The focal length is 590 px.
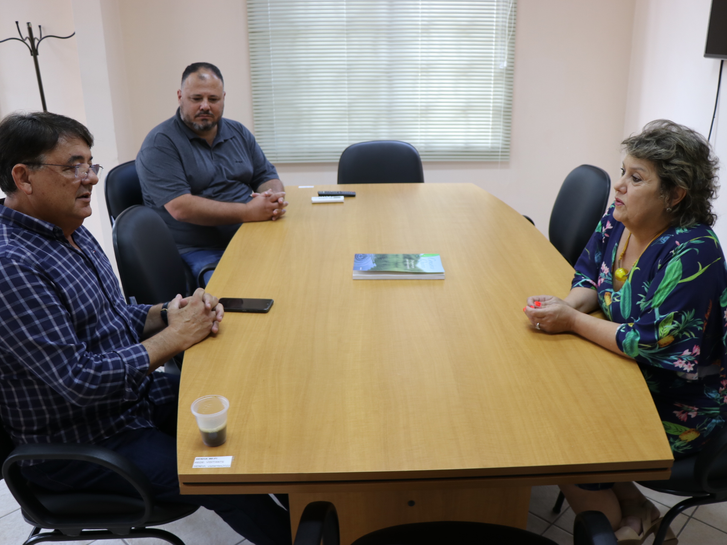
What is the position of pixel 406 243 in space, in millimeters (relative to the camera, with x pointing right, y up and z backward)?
(171, 115, -2319)

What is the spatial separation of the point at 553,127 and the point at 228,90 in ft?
8.21

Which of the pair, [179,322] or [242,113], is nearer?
[179,322]

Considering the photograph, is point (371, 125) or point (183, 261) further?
point (371, 125)

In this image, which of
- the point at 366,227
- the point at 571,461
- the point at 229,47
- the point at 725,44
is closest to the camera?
the point at 571,461

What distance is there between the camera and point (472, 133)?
4608 mm

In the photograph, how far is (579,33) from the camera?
4369 millimetres

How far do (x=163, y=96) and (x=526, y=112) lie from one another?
108 inches

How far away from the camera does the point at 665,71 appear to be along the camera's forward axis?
12.8 ft

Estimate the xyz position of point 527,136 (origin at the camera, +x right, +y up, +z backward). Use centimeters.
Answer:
(129, 107, -461)

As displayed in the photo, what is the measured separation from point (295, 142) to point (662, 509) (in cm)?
352

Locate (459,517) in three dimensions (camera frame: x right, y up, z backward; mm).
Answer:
(254, -647, -1555)

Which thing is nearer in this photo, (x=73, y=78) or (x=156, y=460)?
(x=156, y=460)

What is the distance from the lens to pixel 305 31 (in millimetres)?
4346

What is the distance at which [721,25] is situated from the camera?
3.07 m

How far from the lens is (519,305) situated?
5.68 feet

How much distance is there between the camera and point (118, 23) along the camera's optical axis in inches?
167

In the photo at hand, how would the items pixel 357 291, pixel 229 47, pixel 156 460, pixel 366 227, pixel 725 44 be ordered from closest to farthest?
1. pixel 156 460
2. pixel 357 291
3. pixel 366 227
4. pixel 725 44
5. pixel 229 47

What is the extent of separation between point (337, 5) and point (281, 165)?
4.06 feet

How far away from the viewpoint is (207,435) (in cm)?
113

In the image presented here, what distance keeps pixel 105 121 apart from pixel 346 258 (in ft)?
8.78

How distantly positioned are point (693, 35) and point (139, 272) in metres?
3.43

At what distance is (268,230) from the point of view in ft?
8.34
